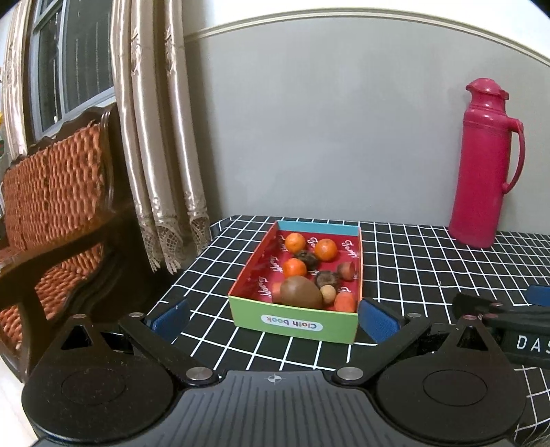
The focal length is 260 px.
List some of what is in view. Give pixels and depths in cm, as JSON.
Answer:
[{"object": "tall pink thermos", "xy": [485, 165], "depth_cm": 39.2}, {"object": "shallow colourful cardboard box", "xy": [292, 322], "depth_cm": 30.8}, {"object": "orange cushion", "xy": [58, 193], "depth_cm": 74.0}, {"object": "large brown kiwi", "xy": [300, 292], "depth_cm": 33.2}]

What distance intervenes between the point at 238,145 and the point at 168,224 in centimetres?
29.0

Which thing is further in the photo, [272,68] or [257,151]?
[257,151]

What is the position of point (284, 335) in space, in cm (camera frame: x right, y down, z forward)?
(1.4, 13.3, 32.7)

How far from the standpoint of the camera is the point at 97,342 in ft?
0.208

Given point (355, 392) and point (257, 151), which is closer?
point (355, 392)

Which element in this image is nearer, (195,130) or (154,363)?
(154,363)

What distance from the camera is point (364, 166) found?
0.598 meters

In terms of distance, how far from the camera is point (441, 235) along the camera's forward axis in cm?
53.0

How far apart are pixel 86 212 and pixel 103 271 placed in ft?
0.698

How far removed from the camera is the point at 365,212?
2.128 ft

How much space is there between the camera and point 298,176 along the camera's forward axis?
26.15 inches

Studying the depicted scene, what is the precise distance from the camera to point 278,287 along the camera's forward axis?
1.230 feet

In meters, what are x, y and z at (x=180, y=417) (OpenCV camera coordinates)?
(-0.020, 0.039, 0.043)

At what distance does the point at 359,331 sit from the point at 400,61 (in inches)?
23.30

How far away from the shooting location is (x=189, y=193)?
682mm

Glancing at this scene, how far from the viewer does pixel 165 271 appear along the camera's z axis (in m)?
0.739

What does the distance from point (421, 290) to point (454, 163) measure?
0.369 m
